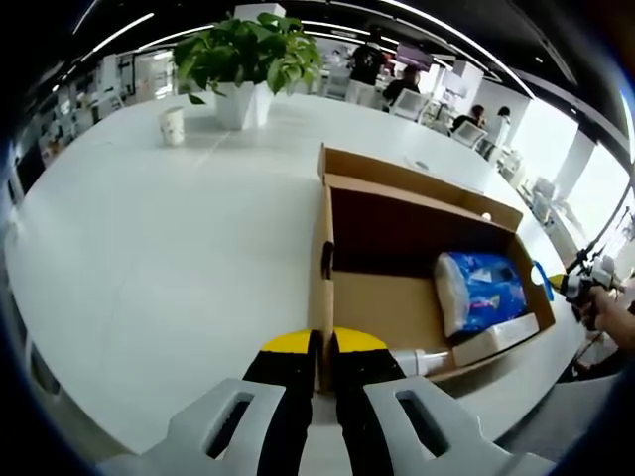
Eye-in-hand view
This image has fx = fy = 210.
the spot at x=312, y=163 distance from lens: 38 cm
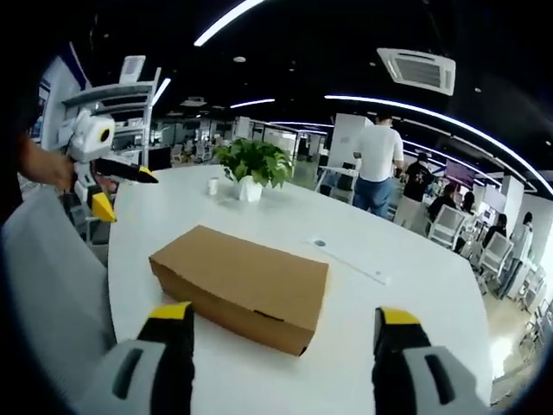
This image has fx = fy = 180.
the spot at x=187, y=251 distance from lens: 30 cm
